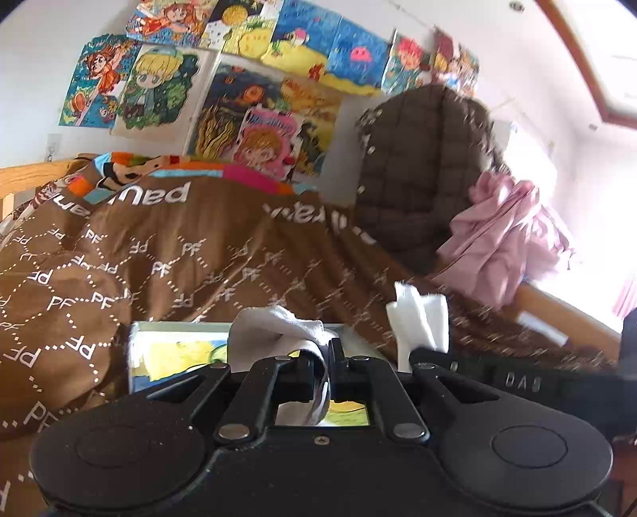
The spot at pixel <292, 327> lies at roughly 0.143m from the camera.
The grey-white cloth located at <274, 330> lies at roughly 0.147m from the camera.
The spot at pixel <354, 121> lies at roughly 1.126m from the camera.
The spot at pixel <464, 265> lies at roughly 0.627m from the camera.
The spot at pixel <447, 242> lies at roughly 0.732m from the camera.
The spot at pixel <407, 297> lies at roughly 0.217m from the camera.
